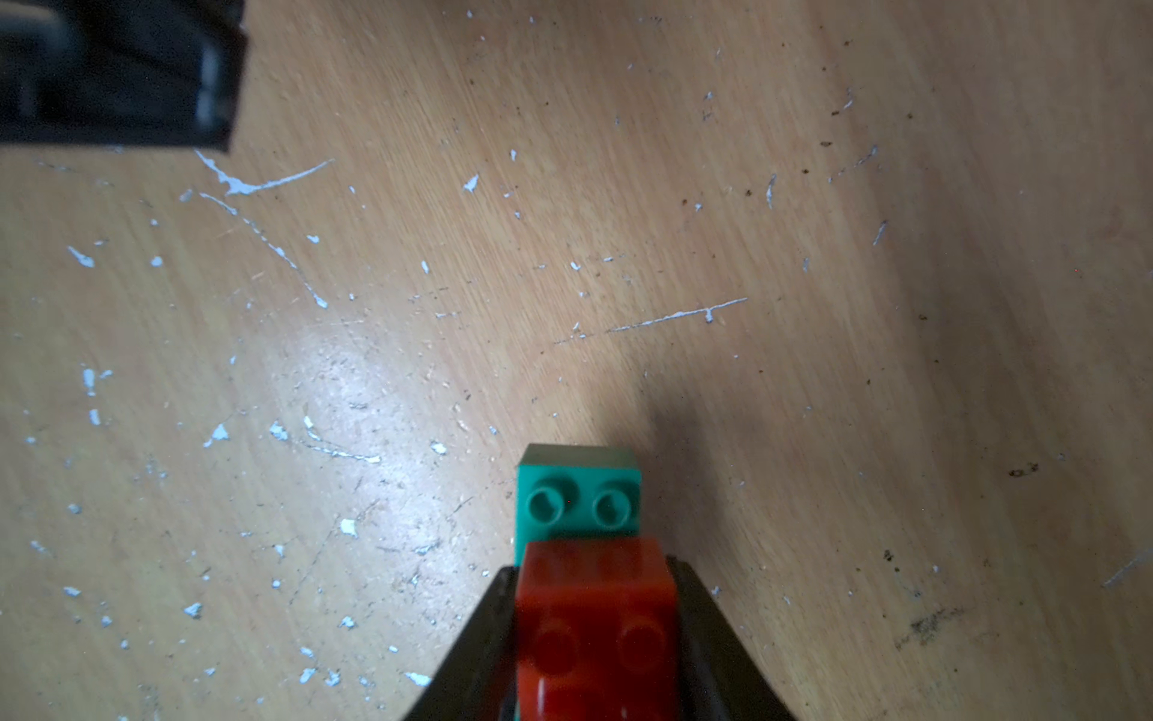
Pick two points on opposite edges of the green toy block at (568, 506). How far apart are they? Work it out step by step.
Actual size ≈ 2.9 cm
Opposite edges: (517, 504), (639, 509)
Size in the image = √((639 - 517)² + (509 - 504)²) = 122 px
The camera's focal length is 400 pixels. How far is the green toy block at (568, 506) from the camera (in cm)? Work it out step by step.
Distance from the camera = focal length × actual size / size in the image = 400 × 2.9 / 122 = 9.5 cm
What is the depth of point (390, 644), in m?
0.182
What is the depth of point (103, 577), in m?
0.180
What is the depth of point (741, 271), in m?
0.170
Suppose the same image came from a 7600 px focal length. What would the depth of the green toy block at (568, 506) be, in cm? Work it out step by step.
Distance from the camera = focal length × actual size / size in the image = 7600 × 2.9 / 122 = 180.7 cm
